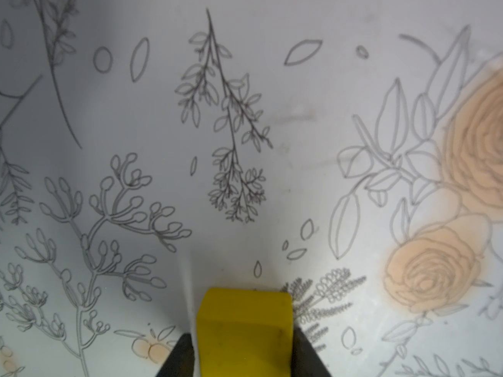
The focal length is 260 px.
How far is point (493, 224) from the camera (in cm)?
7.5
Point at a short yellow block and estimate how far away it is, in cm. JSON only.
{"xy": [244, 320], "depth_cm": 8.1}
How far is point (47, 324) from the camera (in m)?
0.113
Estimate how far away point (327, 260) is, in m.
0.086
